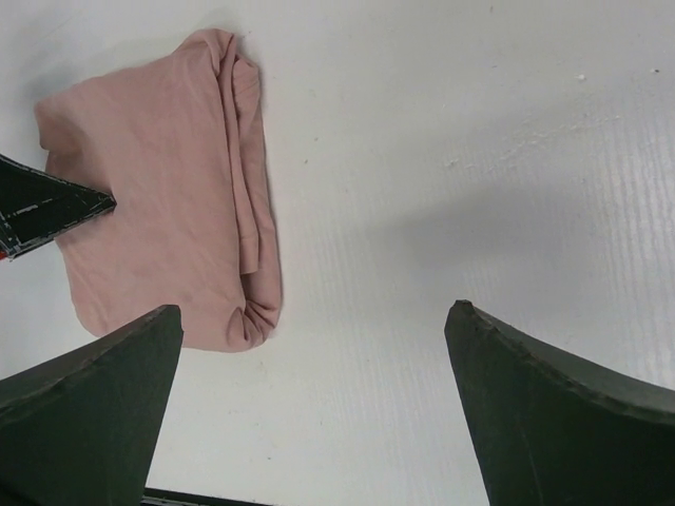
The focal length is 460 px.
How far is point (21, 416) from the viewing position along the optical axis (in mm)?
66

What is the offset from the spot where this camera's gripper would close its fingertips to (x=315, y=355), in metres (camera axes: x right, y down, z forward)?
(-0.008, 0.058, 0.183)

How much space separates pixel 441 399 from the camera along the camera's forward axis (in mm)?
296

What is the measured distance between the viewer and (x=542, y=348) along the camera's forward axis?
102 mm

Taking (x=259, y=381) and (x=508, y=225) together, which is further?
(x=259, y=381)

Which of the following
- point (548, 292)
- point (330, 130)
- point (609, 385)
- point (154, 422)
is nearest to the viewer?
point (609, 385)

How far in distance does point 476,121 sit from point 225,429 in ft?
1.019

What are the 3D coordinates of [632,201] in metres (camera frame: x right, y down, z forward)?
(0.150, -0.026, 0.236)

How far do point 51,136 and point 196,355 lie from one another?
0.226 m

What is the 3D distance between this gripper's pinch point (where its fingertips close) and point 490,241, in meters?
0.156

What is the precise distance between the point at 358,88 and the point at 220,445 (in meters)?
0.311

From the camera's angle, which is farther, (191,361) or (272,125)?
(191,361)

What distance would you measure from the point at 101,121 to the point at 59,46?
12.7cm

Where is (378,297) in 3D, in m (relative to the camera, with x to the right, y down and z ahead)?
(0.026, 0.029, 0.304)

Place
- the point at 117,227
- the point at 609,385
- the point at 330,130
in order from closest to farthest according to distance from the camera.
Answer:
the point at 609,385
the point at 330,130
the point at 117,227

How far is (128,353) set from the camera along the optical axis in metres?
0.105

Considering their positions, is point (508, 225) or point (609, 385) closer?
point (609, 385)

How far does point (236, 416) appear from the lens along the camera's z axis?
0.374 meters

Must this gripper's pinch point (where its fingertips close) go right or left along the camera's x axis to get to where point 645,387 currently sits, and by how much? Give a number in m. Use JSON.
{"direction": "right", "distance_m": 0.063}

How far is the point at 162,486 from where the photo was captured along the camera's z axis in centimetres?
42.9

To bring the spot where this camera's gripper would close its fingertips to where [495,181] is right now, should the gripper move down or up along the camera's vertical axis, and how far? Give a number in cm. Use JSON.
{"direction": "up", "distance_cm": 5.8}

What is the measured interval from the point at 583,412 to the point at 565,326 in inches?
8.01

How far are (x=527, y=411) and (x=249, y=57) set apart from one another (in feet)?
0.992

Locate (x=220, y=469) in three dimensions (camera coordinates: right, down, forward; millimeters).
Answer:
(-103, 190, 391)

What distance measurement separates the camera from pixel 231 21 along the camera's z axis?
322mm

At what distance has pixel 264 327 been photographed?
33.9 cm

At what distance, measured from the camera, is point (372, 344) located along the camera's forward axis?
0.311 meters
